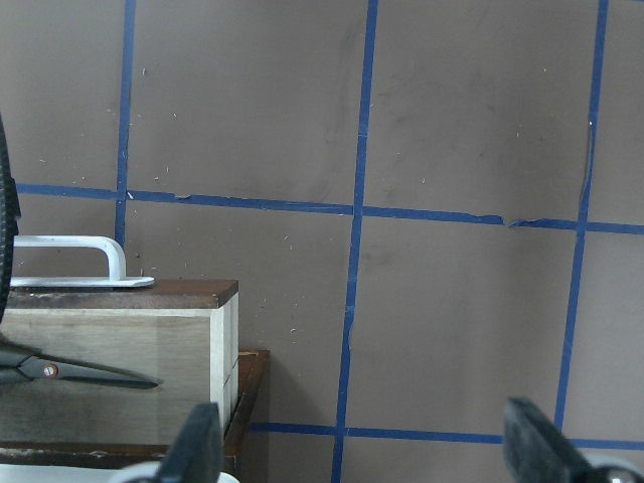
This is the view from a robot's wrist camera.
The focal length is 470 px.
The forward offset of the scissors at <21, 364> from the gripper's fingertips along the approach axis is 15.4 cm.
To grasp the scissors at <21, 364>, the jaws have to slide left.
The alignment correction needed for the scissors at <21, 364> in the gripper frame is 22.2 cm left and 4.3 cm down.
